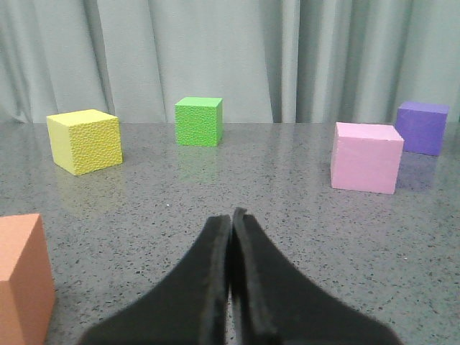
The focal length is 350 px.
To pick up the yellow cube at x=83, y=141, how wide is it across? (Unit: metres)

Approximately 0.083 m.

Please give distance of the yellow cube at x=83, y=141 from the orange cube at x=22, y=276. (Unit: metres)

Approximately 0.256 m.

